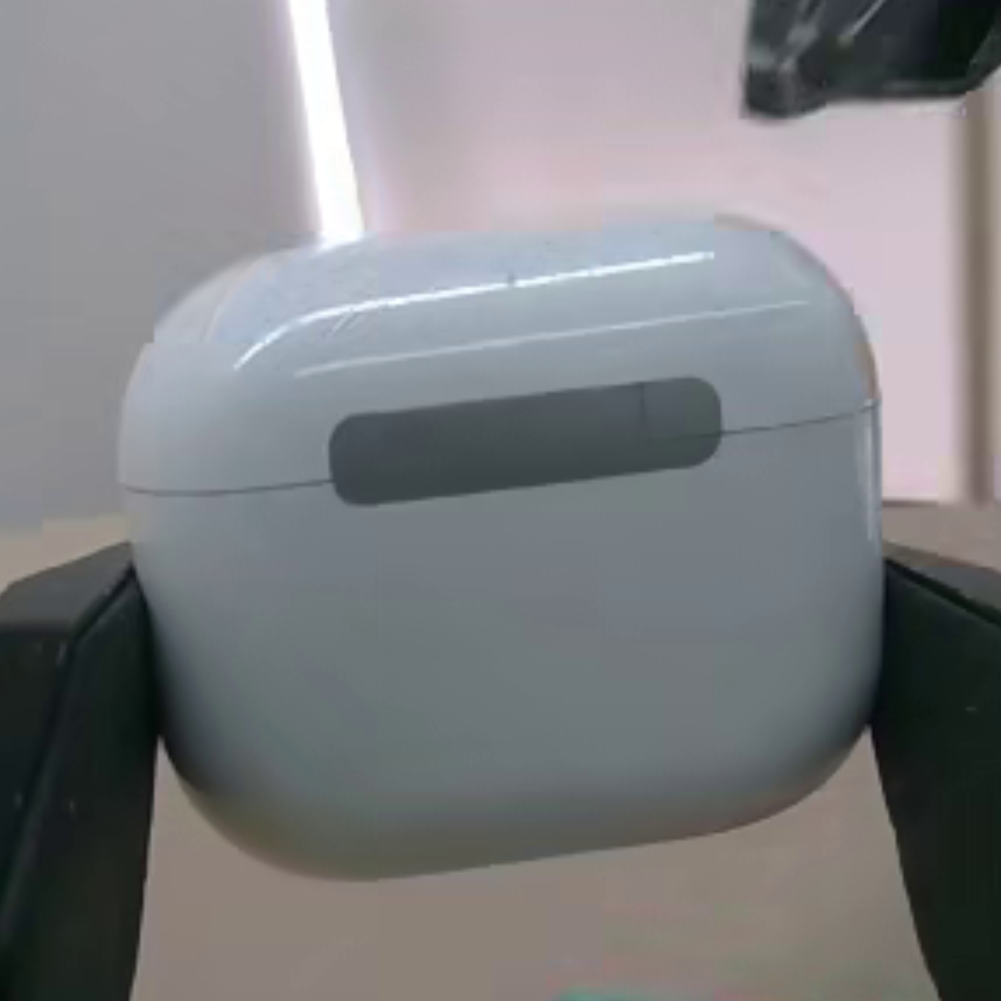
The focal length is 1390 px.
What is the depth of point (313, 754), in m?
0.093
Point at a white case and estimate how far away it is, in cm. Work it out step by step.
Location: (505, 537)
Opposite edges: (140, 579), (876, 518)
Apparent span = √((876 − 140)² + (579 − 518)²) = 739 px
Physical span ≈ 4.9 cm
Distance = focal length × physical span ÷ apparent span = 1390 × 4.9 ÷ 739 = 9.2 cm
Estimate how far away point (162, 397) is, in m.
0.089
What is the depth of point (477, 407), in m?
0.087
